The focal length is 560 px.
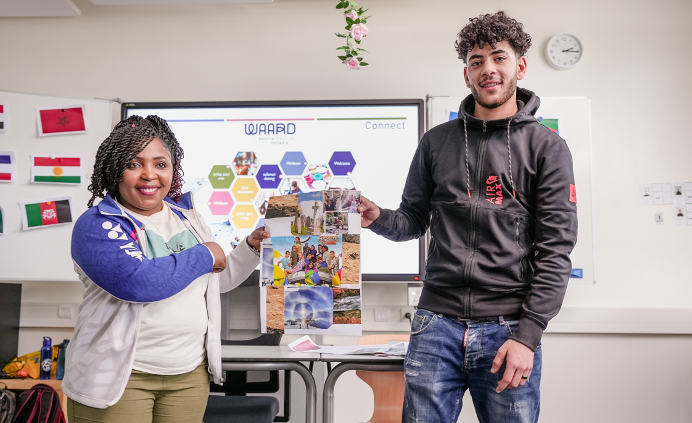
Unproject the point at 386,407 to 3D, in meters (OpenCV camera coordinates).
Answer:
(0.18, 0.88, 2.52)

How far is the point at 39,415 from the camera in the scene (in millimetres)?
3007

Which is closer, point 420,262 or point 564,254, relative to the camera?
point 564,254

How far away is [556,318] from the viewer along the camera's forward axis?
11.3ft

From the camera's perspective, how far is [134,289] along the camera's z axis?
4.37 feet

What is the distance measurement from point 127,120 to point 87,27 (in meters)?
2.70

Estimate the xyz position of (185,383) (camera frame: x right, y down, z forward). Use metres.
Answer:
(-0.41, 0.44, 1.43)

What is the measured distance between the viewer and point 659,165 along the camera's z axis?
11.9 feet

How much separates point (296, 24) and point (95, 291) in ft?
9.21

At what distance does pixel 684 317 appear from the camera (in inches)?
137

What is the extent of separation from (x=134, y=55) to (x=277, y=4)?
104 cm

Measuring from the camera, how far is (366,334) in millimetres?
3520

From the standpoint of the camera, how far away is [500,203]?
150 centimetres

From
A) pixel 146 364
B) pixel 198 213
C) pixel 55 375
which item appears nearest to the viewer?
pixel 146 364

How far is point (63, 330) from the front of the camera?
360 centimetres

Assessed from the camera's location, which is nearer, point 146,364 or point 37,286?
point 146,364

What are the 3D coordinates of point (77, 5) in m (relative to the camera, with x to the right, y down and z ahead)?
(-1.88, -1.44, 3.88)

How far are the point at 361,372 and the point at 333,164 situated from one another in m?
1.40

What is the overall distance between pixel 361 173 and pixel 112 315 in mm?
2290

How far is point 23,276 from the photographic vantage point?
3.36 metres

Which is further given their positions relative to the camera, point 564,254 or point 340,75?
point 340,75

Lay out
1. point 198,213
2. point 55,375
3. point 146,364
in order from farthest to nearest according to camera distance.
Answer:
point 55,375
point 198,213
point 146,364

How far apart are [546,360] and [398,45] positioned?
7.36 ft
